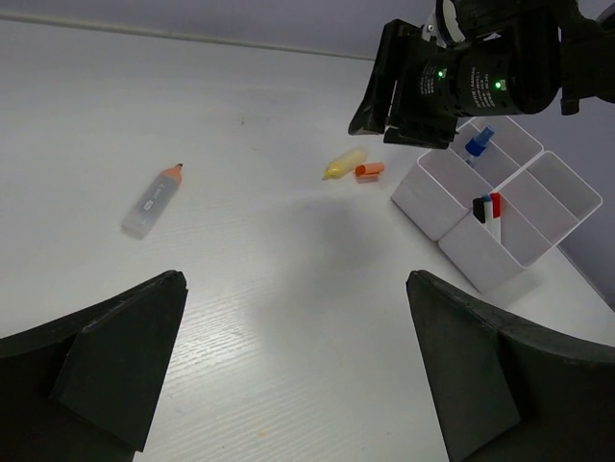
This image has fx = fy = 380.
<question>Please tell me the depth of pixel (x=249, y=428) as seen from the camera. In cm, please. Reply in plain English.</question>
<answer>The distance from the camera to pixel (x=249, y=428) is 29.0 centimetres.</answer>
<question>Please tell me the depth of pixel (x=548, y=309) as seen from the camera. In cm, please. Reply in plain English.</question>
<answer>The distance from the camera to pixel (x=548, y=309) is 52.0 centimetres.</answer>
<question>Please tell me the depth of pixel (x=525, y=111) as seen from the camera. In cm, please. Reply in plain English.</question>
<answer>The distance from the camera to pixel (x=525, y=111) is 25.9 centimetres.</answer>
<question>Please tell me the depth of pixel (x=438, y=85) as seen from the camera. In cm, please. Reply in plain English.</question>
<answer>The distance from the camera to pixel (x=438, y=85) is 30.1 centimetres.</answer>
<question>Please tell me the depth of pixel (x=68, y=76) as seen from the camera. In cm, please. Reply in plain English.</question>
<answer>The distance from the camera to pixel (x=68, y=76) is 43.4 centimetres.</answer>
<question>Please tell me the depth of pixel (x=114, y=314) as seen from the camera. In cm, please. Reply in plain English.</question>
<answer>The distance from the camera to pixel (x=114, y=314) is 9.9 centimetres.</answer>
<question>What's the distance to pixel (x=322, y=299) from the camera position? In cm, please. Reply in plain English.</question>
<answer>From the viewpoint of this photo, pixel (x=322, y=299) is 38.7 centimetres away.</answer>
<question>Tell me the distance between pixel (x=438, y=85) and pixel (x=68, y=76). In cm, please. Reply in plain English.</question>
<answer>Pixel (x=68, y=76) lies at a distance from pixel (x=438, y=85) of about 41.2 centimetres.</answer>
